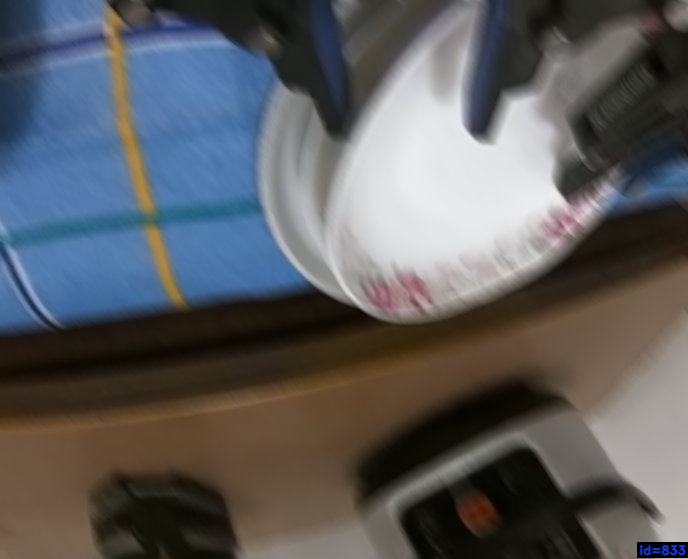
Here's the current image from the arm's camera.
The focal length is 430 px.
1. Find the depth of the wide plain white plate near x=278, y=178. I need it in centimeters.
17.1 cm
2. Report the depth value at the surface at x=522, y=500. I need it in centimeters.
23.5 cm
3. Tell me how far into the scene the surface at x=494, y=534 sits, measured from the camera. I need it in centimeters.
22.7 cm
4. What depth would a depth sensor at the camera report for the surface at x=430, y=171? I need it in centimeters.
17.7 cm
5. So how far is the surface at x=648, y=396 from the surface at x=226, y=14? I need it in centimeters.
66.1 cm
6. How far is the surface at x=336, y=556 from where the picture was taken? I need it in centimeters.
47.9 cm
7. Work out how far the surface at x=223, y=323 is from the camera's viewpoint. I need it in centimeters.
23.3 cm
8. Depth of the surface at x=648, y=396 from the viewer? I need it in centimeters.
49.0 cm
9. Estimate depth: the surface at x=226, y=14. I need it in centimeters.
6.8 cm
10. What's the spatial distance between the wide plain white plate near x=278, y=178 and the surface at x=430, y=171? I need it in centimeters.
6.5 cm
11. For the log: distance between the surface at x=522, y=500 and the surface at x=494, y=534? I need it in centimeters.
2.9 cm
